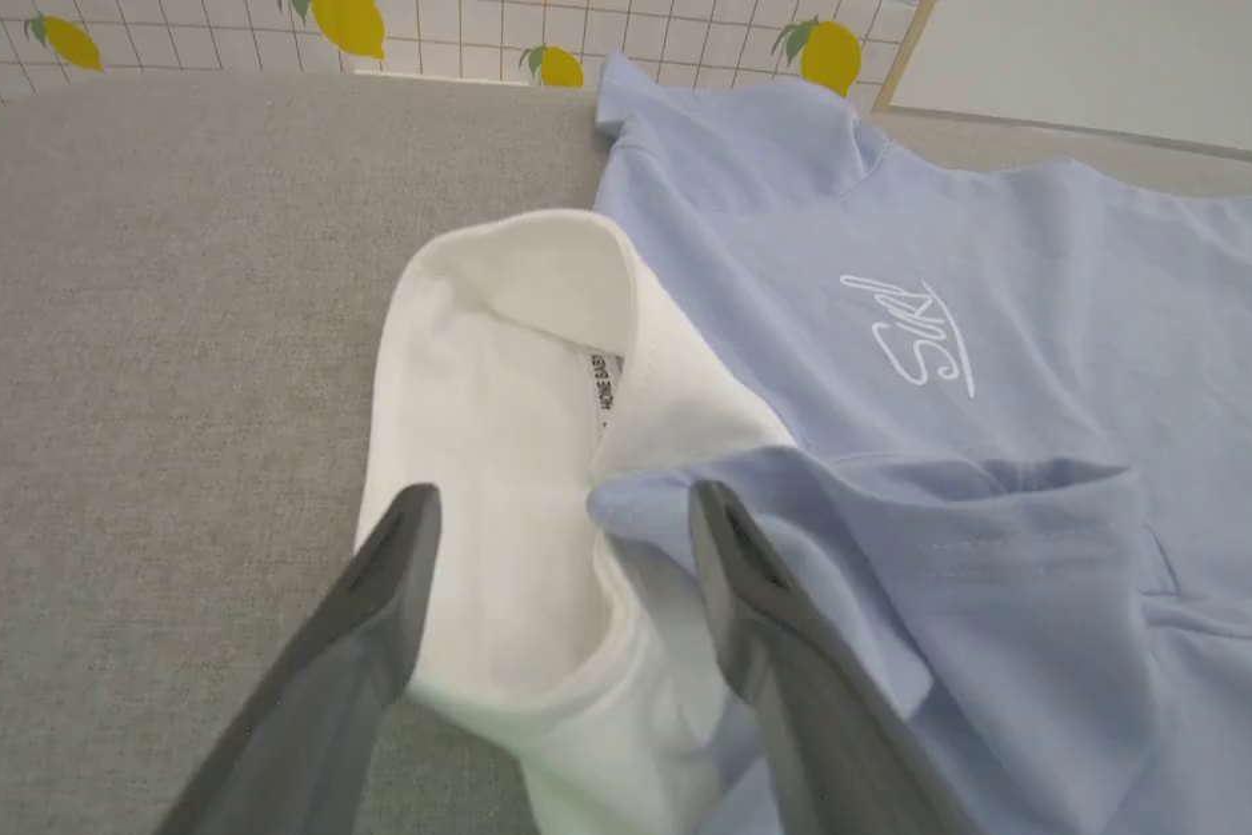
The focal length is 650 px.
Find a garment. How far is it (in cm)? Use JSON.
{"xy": [556, 388], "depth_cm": 20.2}
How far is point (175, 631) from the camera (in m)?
0.160
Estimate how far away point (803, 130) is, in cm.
32.9
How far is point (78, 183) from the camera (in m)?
0.276
